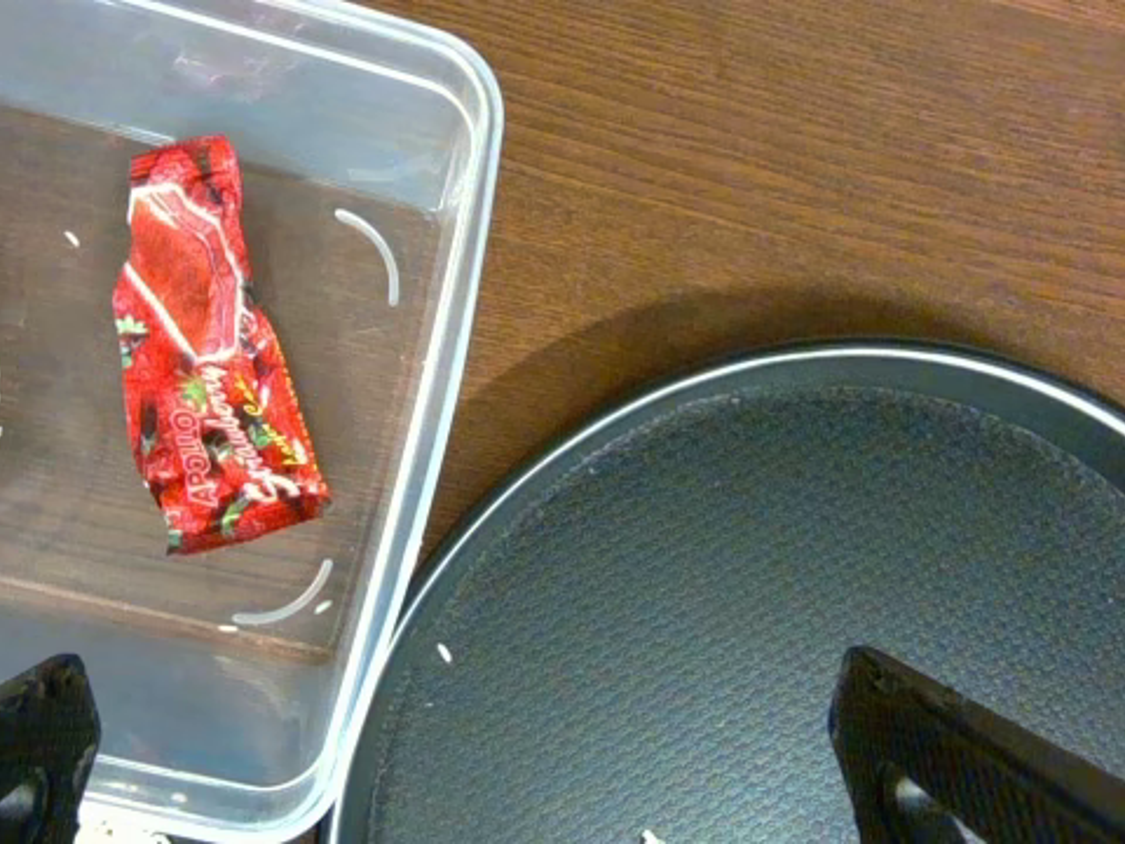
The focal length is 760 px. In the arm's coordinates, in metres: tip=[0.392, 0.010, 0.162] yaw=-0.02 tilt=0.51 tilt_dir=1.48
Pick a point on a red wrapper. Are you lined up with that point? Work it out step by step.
Red wrapper: at (221, 444)
Spot straight below the gripper: (446, 550)
Error right in the image ≈ -0.075 m
Error up in the image ≈ 0.034 m
Image right, in the arm's axes = (cos(yaw), sin(yaw)) = (cos(-0.02), sin(-0.02)) = (1.000, -0.020)
Image up, in the arm's axes = (-sin(yaw), cos(yaw)) = (0.020, 1.000)
Move = error right × image right + error up × image up = -0.075 × (1.000, -0.020) + 0.034 × (0.020, 1.000) = (-0.074, 0.036) m
Target = tip + move = (0.392, 0.010) + (-0.074, 0.036) = (0.318, 0.046) m
Length of the move = √((-0.074)² + 0.036²) = 0.082 m
Lined up (within 0.02 m)? 0.082 ≥ 0.02, so no
